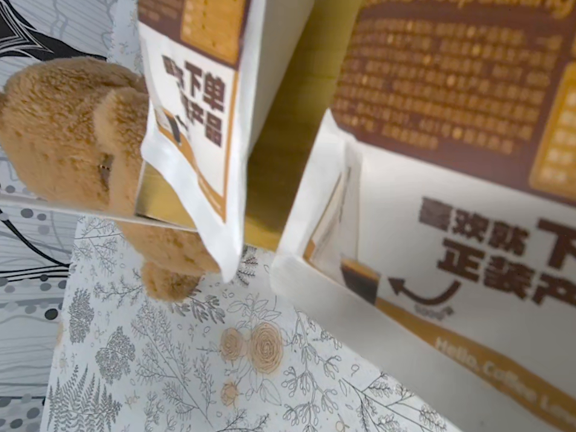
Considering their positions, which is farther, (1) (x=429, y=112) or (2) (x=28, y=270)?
(2) (x=28, y=270)

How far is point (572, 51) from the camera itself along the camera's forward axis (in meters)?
0.058

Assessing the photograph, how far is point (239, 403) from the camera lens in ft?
1.174

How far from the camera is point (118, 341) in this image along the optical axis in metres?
0.491

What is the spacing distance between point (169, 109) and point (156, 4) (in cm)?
3.1

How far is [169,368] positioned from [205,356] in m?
0.053

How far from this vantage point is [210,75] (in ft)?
0.375

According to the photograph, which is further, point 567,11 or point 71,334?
point 71,334

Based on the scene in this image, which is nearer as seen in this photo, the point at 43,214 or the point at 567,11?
the point at 567,11

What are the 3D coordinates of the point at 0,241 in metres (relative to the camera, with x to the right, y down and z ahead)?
(-0.355, 0.033, 0.604)

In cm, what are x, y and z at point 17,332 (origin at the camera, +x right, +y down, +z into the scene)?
(-35.0, 14.8, 62.1)

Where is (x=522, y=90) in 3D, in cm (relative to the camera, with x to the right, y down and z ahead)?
(3.9, -2.0, 6.2)

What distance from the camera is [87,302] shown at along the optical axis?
54.5 centimetres

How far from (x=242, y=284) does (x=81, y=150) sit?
16.1cm

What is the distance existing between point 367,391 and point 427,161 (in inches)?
9.57

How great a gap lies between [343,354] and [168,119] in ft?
0.669

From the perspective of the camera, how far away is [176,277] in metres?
0.403

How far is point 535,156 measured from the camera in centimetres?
6.0

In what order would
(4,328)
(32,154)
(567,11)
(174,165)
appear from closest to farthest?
(567,11) < (174,165) < (32,154) < (4,328)

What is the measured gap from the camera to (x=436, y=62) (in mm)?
75

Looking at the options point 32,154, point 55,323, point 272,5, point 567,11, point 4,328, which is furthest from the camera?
point 55,323

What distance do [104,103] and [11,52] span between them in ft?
1.240

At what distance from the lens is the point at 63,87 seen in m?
0.376
